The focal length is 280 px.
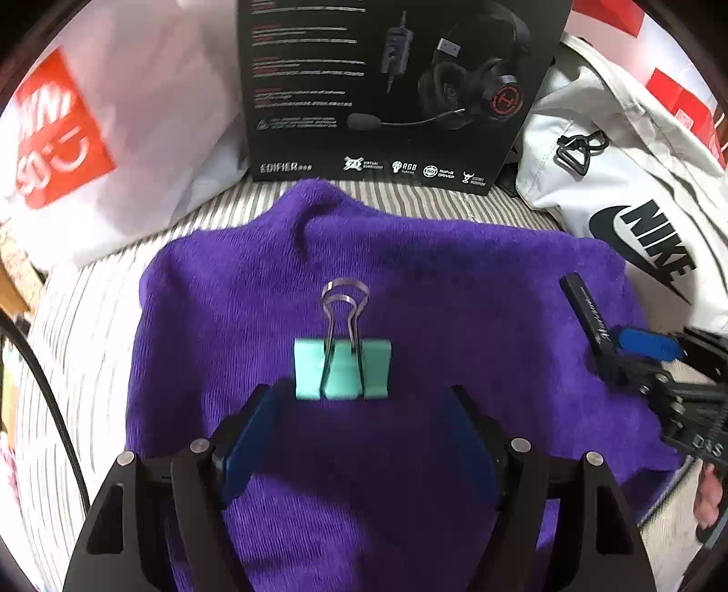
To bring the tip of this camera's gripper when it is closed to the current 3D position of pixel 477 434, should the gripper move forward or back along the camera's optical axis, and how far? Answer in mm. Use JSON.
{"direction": "back", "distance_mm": 53}

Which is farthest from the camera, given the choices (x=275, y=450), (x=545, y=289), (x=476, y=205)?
(x=476, y=205)

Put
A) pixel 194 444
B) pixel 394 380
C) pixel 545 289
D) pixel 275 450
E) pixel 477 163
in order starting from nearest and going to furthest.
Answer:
pixel 194 444 < pixel 275 450 < pixel 394 380 < pixel 545 289 < pixel 477 163

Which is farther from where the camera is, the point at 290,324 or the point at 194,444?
the point at 290,324

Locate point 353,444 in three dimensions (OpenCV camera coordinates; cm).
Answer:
(-0.3, 5.8, 11.6)

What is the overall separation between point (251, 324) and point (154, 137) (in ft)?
0.411

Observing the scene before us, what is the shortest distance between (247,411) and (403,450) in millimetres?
72

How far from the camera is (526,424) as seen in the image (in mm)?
127

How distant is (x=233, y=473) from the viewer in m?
0.065

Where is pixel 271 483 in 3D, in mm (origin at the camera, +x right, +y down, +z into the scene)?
(-39, 74, 103)

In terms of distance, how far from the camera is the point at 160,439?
0.086 meters

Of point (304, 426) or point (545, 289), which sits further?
point (545, 289)

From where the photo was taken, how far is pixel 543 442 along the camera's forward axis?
0.401 ft

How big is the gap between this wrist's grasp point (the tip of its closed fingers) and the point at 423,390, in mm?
31

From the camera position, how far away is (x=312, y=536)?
0.093 metres

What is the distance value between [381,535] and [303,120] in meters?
0.245

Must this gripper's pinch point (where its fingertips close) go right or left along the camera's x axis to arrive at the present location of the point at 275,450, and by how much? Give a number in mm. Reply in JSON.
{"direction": "left", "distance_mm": 38}

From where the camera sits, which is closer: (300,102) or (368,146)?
(300,102)

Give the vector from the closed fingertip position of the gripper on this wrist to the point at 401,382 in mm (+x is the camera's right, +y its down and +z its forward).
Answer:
(20, -2, 2)

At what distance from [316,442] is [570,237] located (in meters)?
0.217

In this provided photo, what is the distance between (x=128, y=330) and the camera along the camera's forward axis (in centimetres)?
13.2

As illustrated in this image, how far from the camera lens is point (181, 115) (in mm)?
107

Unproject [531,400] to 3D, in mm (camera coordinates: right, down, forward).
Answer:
(98, 49, 134)

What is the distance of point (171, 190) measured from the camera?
0.143 m

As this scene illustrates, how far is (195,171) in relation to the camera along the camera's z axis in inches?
5.98

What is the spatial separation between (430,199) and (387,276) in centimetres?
10.3

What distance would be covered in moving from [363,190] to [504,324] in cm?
14.6
